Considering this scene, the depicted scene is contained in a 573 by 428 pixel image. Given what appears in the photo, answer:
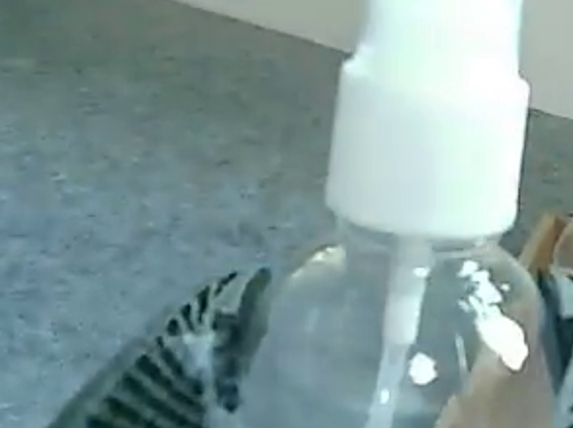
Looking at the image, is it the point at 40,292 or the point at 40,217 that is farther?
the point at 40,217

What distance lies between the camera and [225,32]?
0.644 m

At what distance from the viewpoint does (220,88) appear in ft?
1.861

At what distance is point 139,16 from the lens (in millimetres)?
674

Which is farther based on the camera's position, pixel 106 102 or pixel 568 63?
pixel 106 102

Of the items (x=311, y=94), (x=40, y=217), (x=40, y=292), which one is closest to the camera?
(x=40, y=292)

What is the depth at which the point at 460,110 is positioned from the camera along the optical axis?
8.8 cm

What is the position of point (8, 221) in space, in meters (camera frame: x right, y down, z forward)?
(-0.132, 0.002, 0.458)

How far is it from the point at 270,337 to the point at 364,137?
0.031 m

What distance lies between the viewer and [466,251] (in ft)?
0.323

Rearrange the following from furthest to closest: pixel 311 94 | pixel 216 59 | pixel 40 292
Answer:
1. pixel 216 59
2. pixel 311 94
3. pixel 40 292

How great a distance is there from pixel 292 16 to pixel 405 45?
0.554 meters

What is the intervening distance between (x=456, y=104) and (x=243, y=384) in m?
0.044

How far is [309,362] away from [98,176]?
0.396m

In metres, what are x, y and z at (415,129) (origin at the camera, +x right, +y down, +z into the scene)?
(0.013, -0.009, 0.090)

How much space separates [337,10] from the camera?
0.599m

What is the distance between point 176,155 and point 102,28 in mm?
197

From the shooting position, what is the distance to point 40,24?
2.184 ft

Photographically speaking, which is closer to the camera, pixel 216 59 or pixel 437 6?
pixel 437 6

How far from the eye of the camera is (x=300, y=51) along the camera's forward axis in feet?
1.999

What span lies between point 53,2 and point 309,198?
34.2cm

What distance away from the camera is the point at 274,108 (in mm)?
543

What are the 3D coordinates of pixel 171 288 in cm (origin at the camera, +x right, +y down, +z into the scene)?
(-4.9, 3.2, 40.6)
